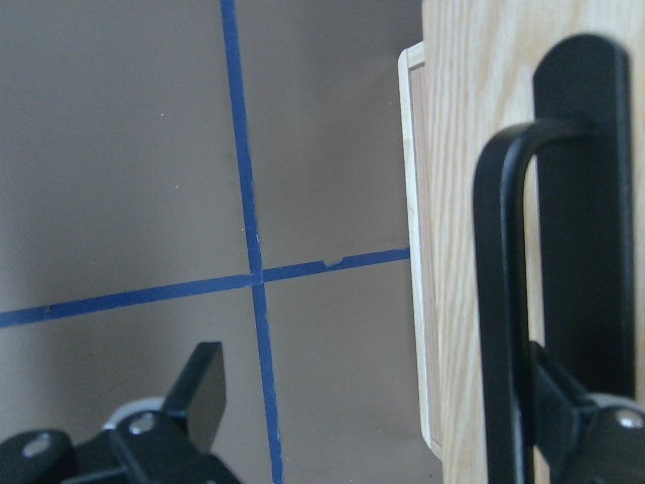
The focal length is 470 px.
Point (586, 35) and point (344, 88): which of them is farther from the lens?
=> point (344, 88)
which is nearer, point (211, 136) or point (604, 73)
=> point (604, 73)
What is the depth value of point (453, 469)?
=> 21.0 cm
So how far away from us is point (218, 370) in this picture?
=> 13.6 cm
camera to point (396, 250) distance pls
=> 39.3 cm
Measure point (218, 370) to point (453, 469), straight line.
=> 13.1 cm
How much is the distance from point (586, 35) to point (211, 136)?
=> 24.9 cm
